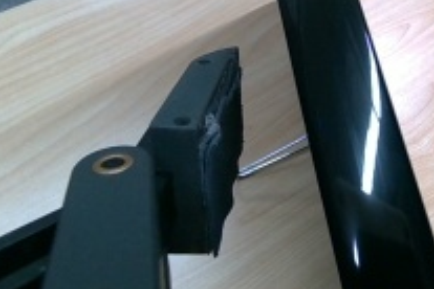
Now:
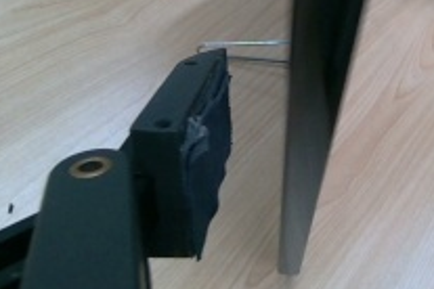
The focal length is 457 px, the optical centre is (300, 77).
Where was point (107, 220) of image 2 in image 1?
on the gripper
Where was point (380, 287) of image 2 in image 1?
out of view
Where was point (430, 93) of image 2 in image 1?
out of view
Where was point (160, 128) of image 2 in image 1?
on the gripper
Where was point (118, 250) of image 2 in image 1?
on the gripper
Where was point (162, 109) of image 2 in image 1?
on the gripper
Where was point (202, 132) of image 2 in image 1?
on the gripper
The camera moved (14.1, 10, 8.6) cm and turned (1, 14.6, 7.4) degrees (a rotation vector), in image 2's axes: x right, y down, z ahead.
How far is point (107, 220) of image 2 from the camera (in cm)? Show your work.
In image 1: it moves with the camera, so can't triangulate
Depth ≈ 5.9 cm
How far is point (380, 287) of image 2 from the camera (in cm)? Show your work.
In image 1: out of view, so can't triangulate
Depth ≈ 28.3 cm
